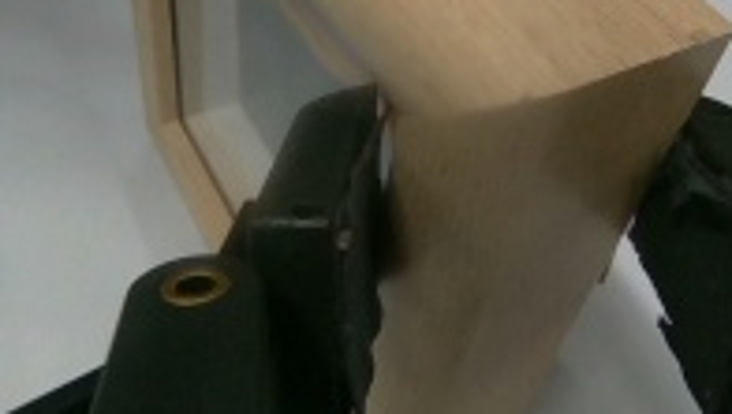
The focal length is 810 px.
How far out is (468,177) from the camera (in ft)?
0.256

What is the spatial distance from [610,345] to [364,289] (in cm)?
13.4

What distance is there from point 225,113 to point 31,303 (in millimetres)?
64

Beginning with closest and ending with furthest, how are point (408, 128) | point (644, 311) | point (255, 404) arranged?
point (255, 404)
point (408, 128)
point (644, 311)

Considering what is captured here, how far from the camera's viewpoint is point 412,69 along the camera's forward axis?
0.251 ft

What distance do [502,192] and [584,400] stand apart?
0.422 ft

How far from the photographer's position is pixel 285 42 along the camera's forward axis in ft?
0.387

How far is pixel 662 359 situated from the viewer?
0.651 feet

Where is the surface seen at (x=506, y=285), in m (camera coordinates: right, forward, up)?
(0.016, 0.092, -0.009)

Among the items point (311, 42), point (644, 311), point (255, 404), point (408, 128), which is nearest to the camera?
point (255, 404)

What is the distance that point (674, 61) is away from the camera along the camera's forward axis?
0.252ft

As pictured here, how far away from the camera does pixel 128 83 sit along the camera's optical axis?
0.230 metres

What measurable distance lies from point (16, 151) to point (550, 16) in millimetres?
176

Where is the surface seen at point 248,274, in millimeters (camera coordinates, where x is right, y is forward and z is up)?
(-10, 73, -6)

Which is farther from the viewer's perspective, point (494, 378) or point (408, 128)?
point (494, 378)

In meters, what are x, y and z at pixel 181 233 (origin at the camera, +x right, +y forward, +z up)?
(-0.045, 0.207, -0.006)

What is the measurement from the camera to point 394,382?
11.4cm

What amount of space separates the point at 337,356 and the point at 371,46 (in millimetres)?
30

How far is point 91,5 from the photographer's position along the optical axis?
24.3 cm

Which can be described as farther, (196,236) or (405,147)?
(196,236)

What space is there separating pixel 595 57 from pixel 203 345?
4.2cm

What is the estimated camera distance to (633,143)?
8.5cm

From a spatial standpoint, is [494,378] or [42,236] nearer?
[494,378]
